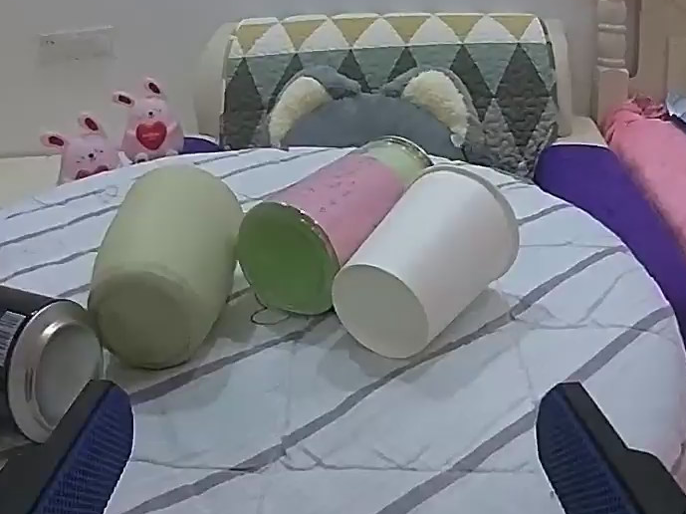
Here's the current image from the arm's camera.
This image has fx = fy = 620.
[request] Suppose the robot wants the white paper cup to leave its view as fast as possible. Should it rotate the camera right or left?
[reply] left
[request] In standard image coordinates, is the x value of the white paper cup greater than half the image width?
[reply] yes
